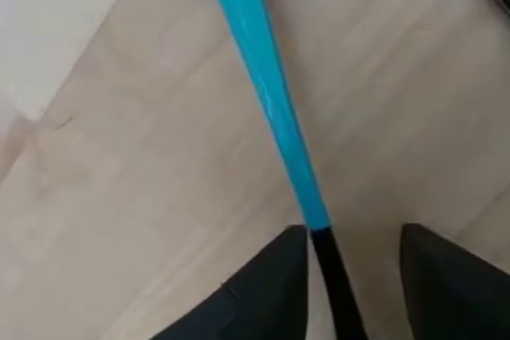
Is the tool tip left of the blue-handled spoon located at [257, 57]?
No.

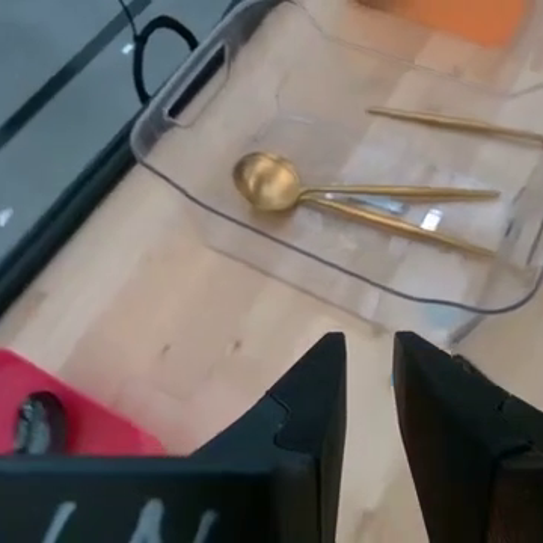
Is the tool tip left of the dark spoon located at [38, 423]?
No.

